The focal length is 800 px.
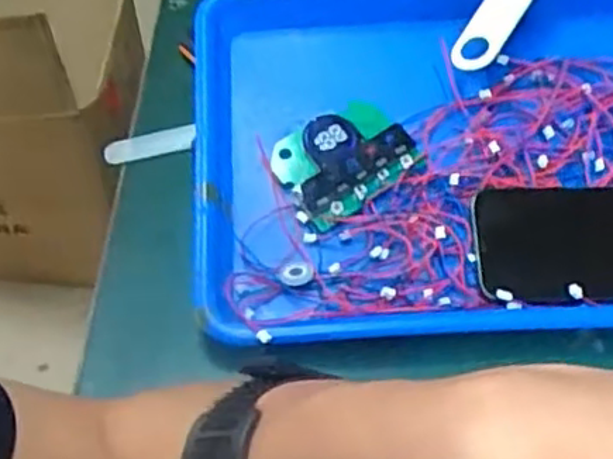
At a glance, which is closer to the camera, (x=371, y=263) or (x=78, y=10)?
(x=371, y=263)

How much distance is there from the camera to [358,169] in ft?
1.625

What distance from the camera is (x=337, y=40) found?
1.850 ft

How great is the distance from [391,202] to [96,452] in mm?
246

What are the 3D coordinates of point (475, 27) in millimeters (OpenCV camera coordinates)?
(110, -131, 523)

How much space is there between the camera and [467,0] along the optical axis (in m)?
0.544

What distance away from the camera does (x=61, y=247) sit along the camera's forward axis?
4.115 ft

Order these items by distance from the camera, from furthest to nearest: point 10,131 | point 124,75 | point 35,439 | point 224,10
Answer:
point 124,75, point 10,131, point 224,10, point 35,439

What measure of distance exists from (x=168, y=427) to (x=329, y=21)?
1.110ft

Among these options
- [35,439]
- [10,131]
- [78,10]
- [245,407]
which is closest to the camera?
[245,407]

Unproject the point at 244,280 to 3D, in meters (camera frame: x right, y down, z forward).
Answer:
(-0.036, 0.030, 0.467)

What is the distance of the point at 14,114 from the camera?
40.28 inches

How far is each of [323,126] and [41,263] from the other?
2.944 feet

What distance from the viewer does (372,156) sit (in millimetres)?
500

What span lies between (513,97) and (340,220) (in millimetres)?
142

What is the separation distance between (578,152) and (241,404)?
326 mm

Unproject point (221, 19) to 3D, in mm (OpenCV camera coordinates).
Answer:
(-58, -143, 546)

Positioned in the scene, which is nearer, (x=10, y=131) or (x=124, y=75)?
(x=10, y=131)

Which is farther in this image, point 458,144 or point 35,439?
point 458,144

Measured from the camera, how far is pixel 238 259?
47.9 centimetres

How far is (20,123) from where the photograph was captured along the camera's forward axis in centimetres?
103.8

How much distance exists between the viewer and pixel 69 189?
3.760 feet

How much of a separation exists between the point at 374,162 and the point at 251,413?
0.877 feet
